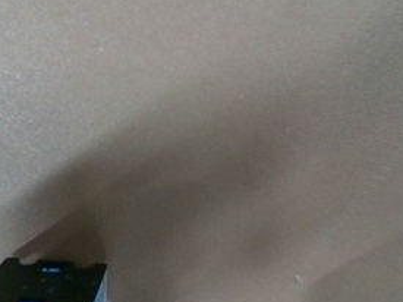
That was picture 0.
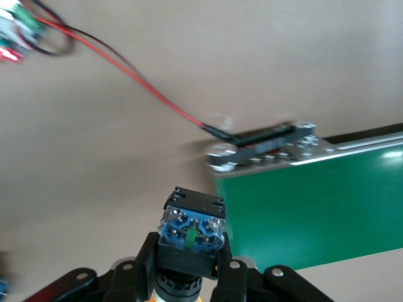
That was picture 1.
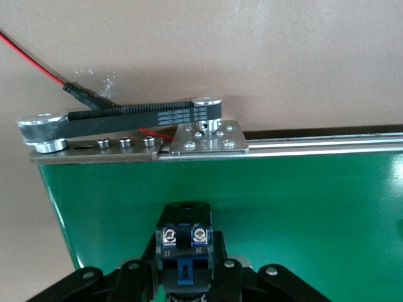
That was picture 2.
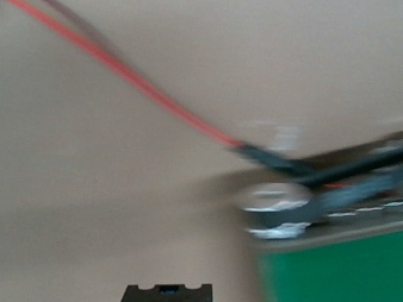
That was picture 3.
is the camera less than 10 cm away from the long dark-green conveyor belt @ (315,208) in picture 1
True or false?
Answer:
False
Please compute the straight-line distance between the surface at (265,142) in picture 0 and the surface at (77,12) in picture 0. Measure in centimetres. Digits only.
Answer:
6
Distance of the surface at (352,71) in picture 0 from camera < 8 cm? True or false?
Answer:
False
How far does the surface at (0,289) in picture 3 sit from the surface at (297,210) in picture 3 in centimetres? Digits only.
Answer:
22
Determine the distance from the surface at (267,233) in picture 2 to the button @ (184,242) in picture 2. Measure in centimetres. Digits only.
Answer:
7
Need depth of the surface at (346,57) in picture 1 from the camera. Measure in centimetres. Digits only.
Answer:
28
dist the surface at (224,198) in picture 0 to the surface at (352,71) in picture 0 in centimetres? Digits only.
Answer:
5
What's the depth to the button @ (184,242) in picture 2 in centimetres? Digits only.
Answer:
12
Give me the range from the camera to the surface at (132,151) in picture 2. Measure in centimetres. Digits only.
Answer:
15
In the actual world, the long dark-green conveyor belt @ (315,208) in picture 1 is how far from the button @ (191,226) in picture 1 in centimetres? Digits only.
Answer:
19
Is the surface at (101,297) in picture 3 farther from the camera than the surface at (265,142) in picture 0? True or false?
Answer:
True
